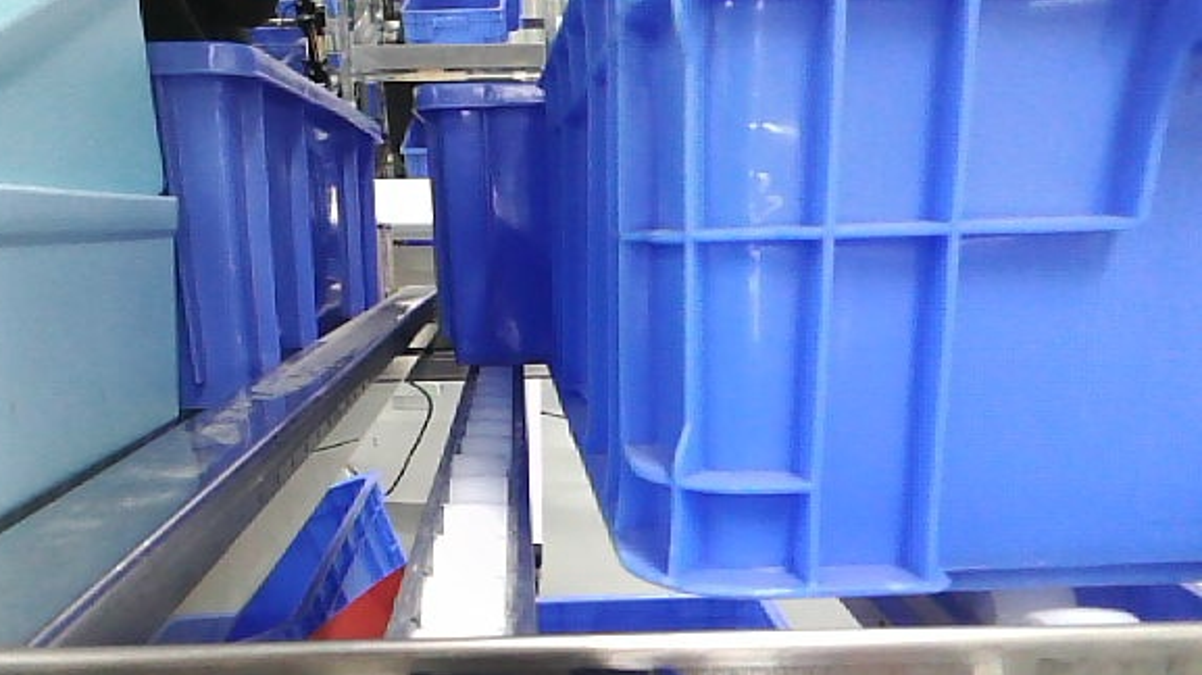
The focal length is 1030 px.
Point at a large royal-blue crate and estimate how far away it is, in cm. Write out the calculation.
Pixel: (269, 159)
Edges: (261, 53), (289, 351)
Span in the image = √((289 − 261)² + (351 − 53)²) = 299 px
Real span ≈ 16.0 cm
Depth = focal length × real span / span in the image = 1030 × 16.0 / 299 = 55.1 cm
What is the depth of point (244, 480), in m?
0.375
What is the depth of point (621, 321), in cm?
26.6
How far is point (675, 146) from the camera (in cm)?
23.1
